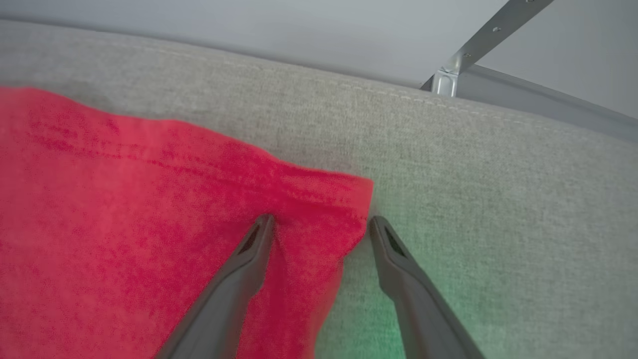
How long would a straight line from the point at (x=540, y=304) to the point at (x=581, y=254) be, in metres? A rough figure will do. around 0.04 m
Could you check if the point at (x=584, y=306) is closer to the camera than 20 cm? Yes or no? yes
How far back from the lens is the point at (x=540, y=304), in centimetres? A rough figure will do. around 11 cm
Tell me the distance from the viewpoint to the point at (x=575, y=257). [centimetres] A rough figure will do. around 12 cm
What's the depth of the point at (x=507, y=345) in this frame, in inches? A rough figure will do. around 4 in
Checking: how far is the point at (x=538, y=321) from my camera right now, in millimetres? around 110 mm
